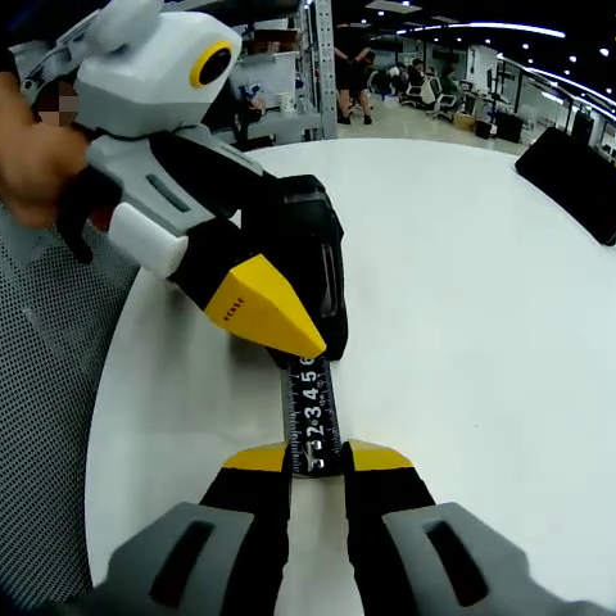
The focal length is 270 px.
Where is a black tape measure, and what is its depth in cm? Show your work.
Location: (312, 424)
Endpoints: (285, 421), (335, 414)
Span in the image = √((335 - 285)² + (421 - 414)²) = 50 px
Actual span ≈ 2.3 cm
Distance from the camera = focal length × actual span / span in the image = 270 × 2.3 / 50 = 12.4 cm
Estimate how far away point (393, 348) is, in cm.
15.6
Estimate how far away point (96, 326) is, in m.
0.188
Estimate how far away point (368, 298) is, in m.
0.180
